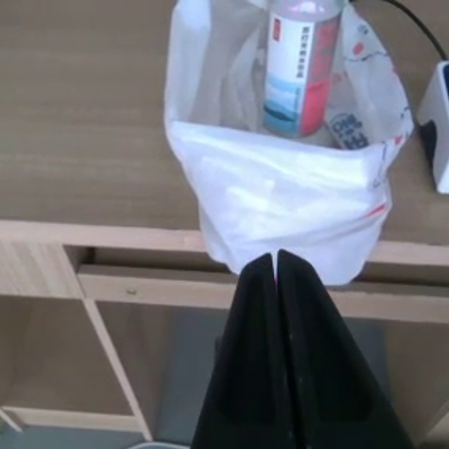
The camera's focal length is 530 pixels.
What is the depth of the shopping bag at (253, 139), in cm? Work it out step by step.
Actual size ≈ 17.2 cm
Edges: (167, 134), (398, 149)
Size in the image = sqrt((398 - 167)^2 + (149 - 134)^2) = 231 px
Depth = focal length * actual size / size in the image = 530 * 17.2 / 231 = 39.5 cm
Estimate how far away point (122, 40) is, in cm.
63.1
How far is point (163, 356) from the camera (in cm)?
108.5
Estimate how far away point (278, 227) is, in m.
0.384
